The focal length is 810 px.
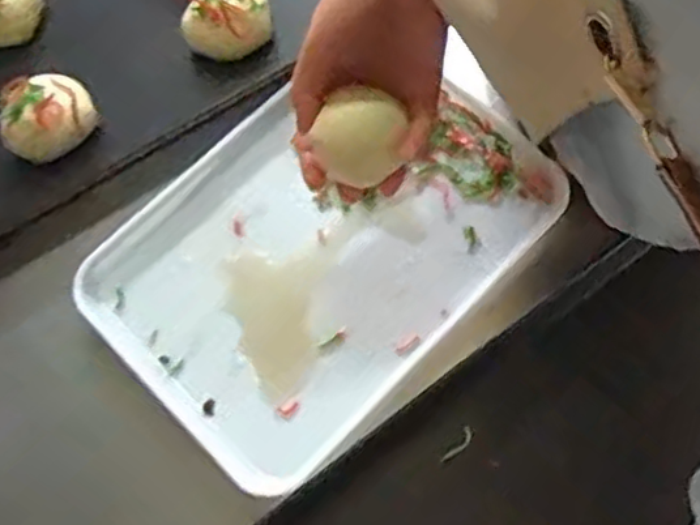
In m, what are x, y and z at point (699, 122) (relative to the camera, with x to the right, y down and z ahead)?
(0.112, -0.045, 0.244)

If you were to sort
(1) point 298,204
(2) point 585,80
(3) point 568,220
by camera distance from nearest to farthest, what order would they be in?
(2) point 585,80 < (3) point 568,220 < (1) point 298,204

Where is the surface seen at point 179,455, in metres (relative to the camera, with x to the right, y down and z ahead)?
(-0.131, 0.154, 0.692)

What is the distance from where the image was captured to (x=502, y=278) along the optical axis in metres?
0.587

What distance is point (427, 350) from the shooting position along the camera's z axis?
0.583 metres

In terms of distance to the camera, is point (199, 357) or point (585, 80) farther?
point (199, 357)

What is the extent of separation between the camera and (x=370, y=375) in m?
0.599

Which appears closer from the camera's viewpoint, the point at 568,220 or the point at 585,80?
the point at 585,80

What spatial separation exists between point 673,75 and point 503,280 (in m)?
0.348

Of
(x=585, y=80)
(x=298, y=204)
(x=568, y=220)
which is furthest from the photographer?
(x=298, y=204)

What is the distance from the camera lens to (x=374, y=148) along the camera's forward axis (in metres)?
0.518

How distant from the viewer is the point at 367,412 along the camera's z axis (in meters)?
0.581

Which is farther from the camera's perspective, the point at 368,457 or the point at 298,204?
the point at 298,204

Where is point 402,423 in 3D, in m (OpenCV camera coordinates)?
(0.040, 0.115, 0.586)

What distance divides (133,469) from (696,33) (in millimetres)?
575

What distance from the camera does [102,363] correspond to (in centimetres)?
69.1

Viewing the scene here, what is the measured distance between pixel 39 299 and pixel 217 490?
0.202 metres

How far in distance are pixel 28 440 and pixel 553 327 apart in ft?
1.320

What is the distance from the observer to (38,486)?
66.3 centimetres

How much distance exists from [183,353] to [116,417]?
0.102 m

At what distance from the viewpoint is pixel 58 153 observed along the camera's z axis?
27.02 inches

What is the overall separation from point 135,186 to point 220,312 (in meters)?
0.150

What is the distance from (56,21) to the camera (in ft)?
2.718
